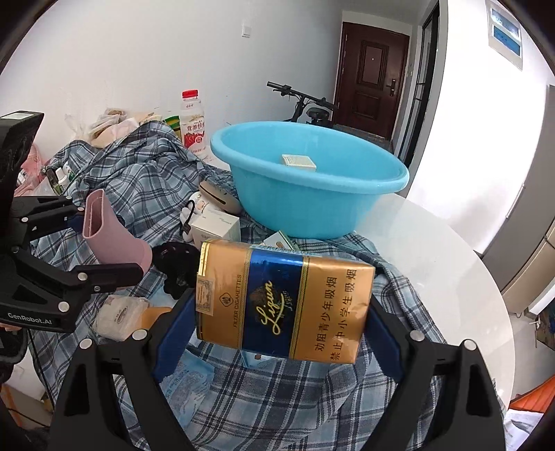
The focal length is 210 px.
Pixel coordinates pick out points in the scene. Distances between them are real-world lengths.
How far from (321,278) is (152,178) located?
0.375 m

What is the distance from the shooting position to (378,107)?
9.980ft

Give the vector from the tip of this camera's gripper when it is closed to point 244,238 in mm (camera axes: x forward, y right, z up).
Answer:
(183, -48, 29)

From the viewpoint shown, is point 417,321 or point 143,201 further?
point 143,201

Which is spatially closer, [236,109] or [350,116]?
[236,109]

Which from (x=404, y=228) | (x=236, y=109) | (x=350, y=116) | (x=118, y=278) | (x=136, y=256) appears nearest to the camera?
(x=118, y=278)

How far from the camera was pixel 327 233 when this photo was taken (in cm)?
28.0

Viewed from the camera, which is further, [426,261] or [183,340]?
[426,261]

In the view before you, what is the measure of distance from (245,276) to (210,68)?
123.7 cm

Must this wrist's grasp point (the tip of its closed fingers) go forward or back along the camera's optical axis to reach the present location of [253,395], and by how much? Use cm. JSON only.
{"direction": "forward", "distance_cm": 3.1}

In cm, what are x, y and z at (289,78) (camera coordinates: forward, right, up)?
(166.0, 12.7, 147.9)

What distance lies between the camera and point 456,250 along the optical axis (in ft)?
1.050

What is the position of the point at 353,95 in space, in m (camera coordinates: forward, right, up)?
(3.124, 1.399, 2.496)

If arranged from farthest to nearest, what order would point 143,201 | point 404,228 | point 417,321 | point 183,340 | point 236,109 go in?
point 236,109 > point 404,228 > point 143,201 > point 417,321 > point 183,340

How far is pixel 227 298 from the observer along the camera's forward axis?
0.319ft

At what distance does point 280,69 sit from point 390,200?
1686 mm

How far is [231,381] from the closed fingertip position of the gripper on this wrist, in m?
0.124

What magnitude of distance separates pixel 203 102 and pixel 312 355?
1.230 m

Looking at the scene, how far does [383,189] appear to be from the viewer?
0.653 feet

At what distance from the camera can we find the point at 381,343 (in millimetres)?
73

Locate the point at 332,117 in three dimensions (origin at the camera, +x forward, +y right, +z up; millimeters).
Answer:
(3575, 1082, 2218)

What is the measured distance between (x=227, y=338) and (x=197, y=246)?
0.203m

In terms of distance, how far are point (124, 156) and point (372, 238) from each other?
0.518 m

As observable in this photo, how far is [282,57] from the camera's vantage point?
1.383 metres

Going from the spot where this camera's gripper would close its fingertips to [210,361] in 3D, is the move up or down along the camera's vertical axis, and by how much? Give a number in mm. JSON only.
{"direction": "down", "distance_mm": 95}

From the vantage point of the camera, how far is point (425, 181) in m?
1.236

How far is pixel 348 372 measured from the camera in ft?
0.511
